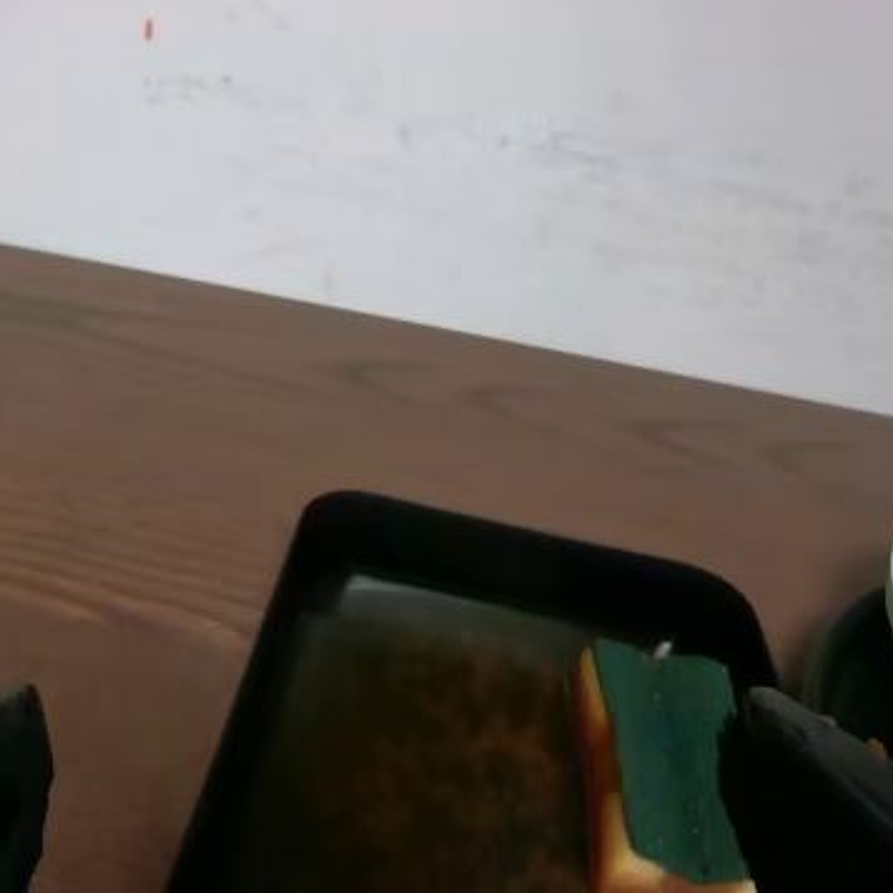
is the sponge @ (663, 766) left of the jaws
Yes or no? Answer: No
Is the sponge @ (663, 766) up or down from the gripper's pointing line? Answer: Down.
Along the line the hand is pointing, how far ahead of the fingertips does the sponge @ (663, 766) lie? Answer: Approx. 121 millimeters.
